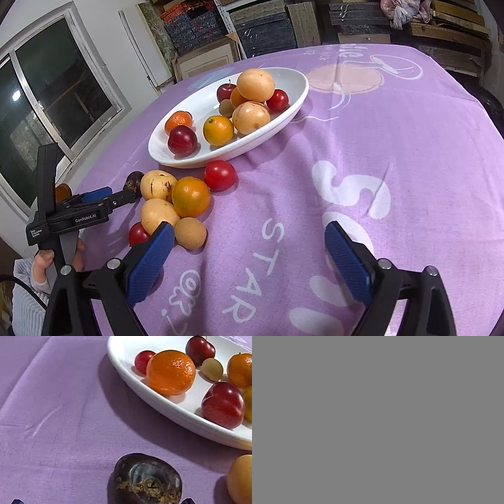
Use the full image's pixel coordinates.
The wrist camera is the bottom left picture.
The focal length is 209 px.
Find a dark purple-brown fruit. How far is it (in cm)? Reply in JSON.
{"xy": [145, 490], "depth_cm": 11.5}
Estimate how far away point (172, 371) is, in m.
0.167
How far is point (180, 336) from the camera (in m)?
0.283
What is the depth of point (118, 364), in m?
0.172
